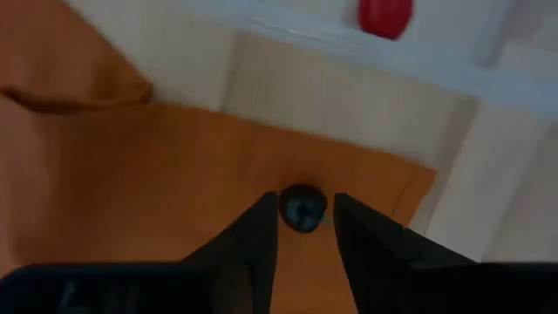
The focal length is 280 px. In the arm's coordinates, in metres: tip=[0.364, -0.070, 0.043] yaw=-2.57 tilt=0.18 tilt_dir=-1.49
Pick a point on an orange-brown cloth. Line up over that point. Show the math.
Orange-brown cloth: pixel (132, 177)
Spot straight below the gripper: (292, 178)
Offset right in the picture ≈ -0.083 m
Offset up in the picture ≈ 0.004 m
Picture right, in the arm's axes = (cos(yaw), sin(yaw)) = (cos(-2.57), sin(-2.57)) = (-0.841, -0.541)
Picture up, in the arm's axes = (-sin(yaw), cos(yaw)) = (0.541, -0.841)
Move = offset right × picture right + offset up × picture up = -0.083 × (-0.841, -0.541) + 0.004 × (0.541, -0.841) = (0.072, 0.042) m
Target = tip + move = (0.364, -0.070) + (0.072, 0.042) = (0.436, -0.028) m
Length of the move = √(0.072² + 0.042²) = 0.083 m
Lined up before moving (within 0.02 m)? 0.083 ≥ 0.02, so no
